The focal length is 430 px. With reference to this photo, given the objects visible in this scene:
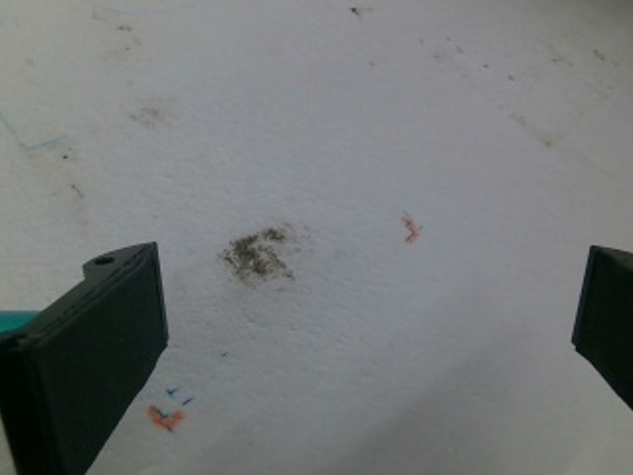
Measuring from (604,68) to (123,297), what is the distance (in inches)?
10.93

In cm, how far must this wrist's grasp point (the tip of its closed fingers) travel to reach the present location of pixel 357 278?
3.2

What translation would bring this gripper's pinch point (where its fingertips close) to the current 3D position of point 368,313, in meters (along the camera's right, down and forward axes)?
(0.005, 0.017, 0.025)

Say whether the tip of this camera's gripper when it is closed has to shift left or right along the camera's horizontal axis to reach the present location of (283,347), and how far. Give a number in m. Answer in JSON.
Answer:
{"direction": "left", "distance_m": 0.022}

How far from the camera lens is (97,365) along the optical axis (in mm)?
68

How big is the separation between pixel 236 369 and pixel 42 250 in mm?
70

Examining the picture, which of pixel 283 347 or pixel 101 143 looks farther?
pixel 101 143

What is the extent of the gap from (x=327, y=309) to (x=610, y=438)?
9.6cm

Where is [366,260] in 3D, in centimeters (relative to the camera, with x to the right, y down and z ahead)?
(1.8, 0.8, 14.9)

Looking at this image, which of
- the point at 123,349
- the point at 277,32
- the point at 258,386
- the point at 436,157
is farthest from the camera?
the point at 277,32

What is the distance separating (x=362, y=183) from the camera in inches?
6.53

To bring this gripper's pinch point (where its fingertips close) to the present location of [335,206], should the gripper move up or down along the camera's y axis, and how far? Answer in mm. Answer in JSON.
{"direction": "up", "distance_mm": 19}

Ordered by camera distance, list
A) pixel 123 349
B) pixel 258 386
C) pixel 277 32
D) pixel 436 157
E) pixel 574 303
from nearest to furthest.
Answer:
pixel 123 349 < pixel 258 386 < pixel 574 303 < pixel 436 157 < pixel 277 32

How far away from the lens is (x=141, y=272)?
84 millimetres

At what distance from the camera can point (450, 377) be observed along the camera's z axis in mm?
132

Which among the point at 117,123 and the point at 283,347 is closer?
the point at 283,347

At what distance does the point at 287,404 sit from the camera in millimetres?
120

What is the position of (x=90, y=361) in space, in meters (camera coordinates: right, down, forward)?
(-0.035, 0.019, 0.066)

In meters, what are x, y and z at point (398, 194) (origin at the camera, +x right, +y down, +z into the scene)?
(0.032, -0.016, 0.166)

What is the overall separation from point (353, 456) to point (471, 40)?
215 mm

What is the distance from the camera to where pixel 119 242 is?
0.14 metres

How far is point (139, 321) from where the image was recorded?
83 mm

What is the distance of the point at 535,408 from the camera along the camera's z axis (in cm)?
13.0

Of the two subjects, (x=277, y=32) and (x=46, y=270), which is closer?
(x=46, y=270)

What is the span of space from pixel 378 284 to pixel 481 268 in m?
0.04

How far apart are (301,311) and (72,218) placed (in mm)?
79

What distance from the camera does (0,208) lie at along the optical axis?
13.7 centimetres
